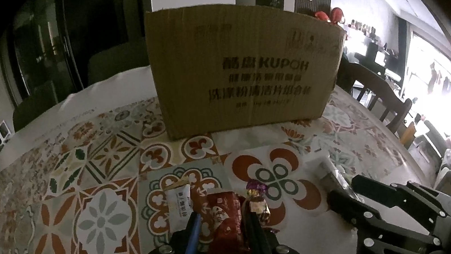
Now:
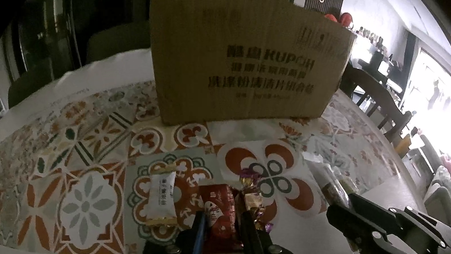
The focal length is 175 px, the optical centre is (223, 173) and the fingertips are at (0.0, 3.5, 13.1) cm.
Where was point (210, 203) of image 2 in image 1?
[216, 207]
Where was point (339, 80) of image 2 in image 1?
[335, 78]
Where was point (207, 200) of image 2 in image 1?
[214, 205]
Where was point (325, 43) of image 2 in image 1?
[316, 44]
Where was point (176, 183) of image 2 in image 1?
[191, 195]
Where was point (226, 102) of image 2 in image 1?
[228, 113]
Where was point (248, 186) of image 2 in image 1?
[254, 196]
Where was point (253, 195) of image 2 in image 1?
[258, 203]
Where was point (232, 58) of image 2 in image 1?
[228, 69]
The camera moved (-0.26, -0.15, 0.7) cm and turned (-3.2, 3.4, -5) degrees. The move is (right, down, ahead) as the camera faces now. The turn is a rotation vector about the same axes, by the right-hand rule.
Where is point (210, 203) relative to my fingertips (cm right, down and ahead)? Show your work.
In image 1: (216, 207)
Lens distortion: small
With the camera's turn undone = (216, 207) rotated by (3.2, -3.4, 5) degrees = (203, 196)
Disparity in x = 203 - 210 = -7 px, too small to triangulate
Depth by eye ≈ 12.1 cm
Right of the camera = (x - centre x) × depth / focal length = (210 - 223) × 12.1 / 175 = -0.9 cm
Down from the camera = (y - centre y) × depth / focal length = (203 - 173) × 12.1 / 175 = 2.1 cm
From the fingertips = (right, down, depth) - fingertips = (-0.9, 2.1, 12.1) - (0.0, 3.5, 13.1) = (-0.9, -1.4, -1.0) cm
Between the fingers? maybe
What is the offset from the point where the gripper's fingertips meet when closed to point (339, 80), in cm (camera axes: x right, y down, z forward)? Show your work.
In image 1: (335, 78)
Lens distortion: too large to triangulate
Depth by eye ≈ 17.0 cm
Right of the camera ≈ 15.5 cm
Down from the camera ≈ -12.4 cm
From the fingertips = (right, down, depth) - fingertips = (15.5, -12.4, 17.0) - (0.0, 3.5, 13.1) = (15.5, -15.9, 3.9) cm
Between the fingers? no
